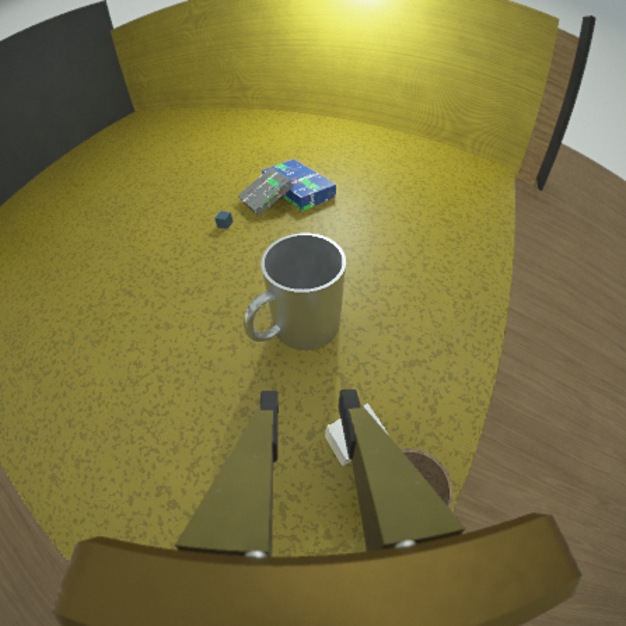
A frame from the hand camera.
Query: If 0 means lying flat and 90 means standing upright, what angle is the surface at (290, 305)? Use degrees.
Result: 90
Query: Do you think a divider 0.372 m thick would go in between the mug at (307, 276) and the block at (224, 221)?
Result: no
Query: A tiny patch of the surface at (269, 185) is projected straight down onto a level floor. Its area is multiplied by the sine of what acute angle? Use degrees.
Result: 67
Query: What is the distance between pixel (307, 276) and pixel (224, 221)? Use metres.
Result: 0.198
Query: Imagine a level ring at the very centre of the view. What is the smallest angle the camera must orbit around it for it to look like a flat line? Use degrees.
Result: 53
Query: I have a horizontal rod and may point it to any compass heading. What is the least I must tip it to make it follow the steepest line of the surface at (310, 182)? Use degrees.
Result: 0
